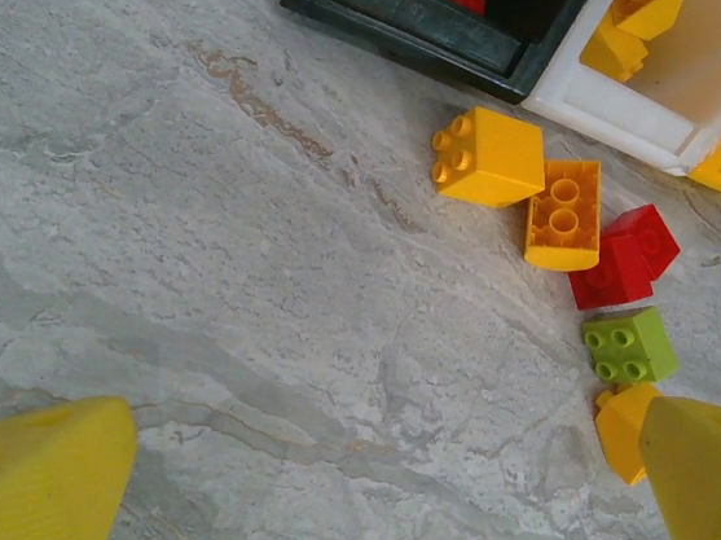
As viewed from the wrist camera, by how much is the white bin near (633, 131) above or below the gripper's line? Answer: Up by 0.007m
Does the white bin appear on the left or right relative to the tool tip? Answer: Right
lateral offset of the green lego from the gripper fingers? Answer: Right by 0.115m
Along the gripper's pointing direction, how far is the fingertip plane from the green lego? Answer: Approximately 0.125m
